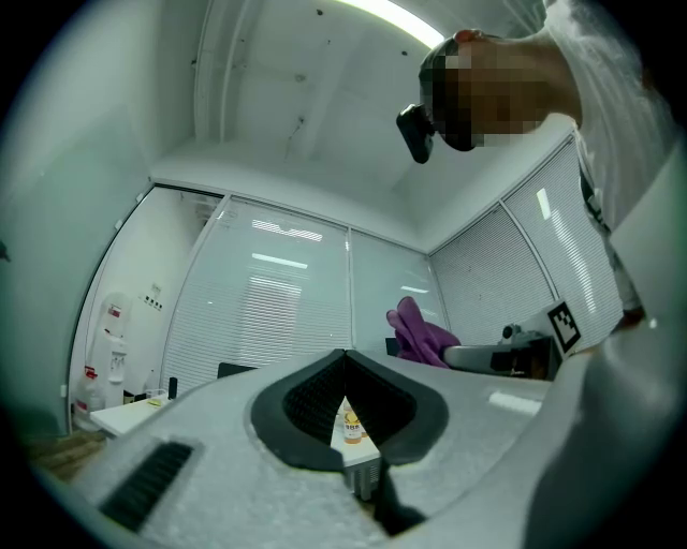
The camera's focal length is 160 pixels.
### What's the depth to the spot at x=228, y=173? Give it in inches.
Roughly 54.9 in from the viewpoint.

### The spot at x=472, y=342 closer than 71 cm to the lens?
No.

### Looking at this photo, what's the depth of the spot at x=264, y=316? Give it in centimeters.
The depth is 100.6 cm.

